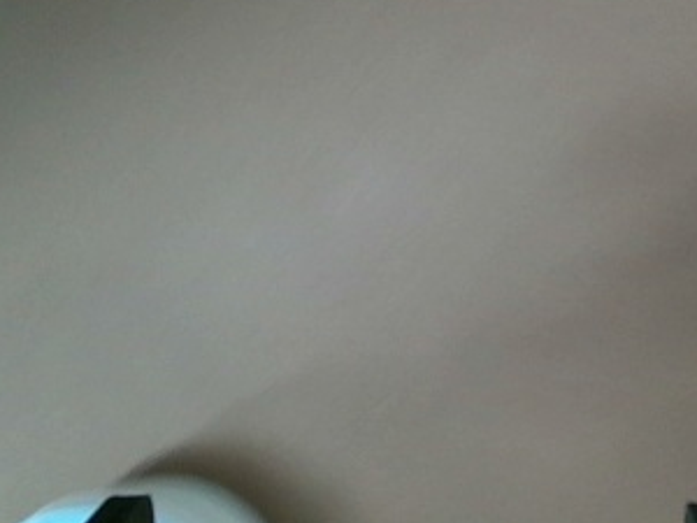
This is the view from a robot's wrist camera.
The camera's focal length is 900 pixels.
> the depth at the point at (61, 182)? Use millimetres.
approx. 385 millimetres
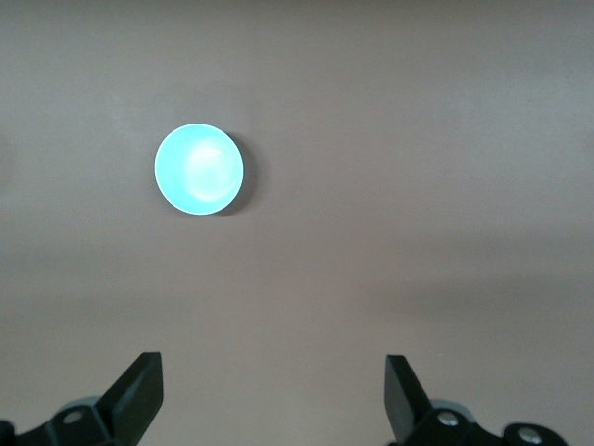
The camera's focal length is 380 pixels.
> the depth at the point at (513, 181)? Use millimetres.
approx. 524 millimetres
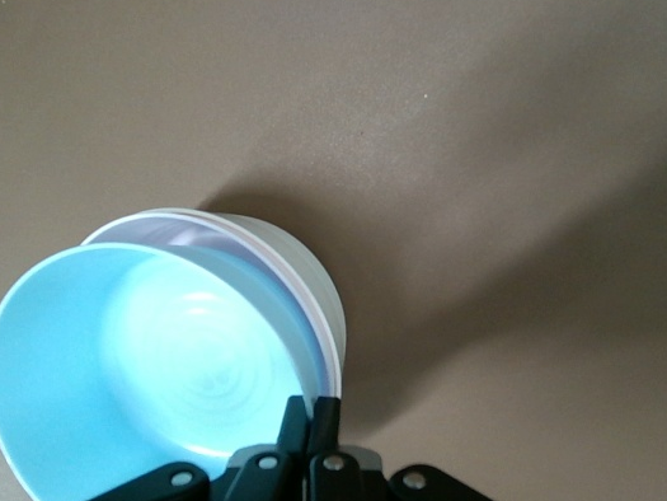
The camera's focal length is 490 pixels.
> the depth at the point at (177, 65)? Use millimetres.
approx. 212 millimetres
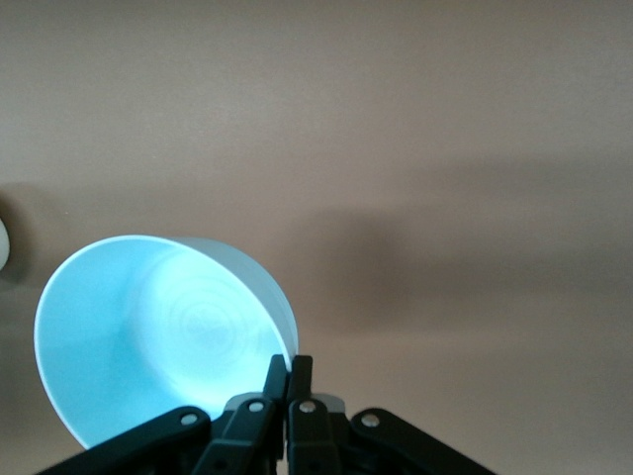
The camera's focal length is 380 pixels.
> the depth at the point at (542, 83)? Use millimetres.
approx. 302 millimetres
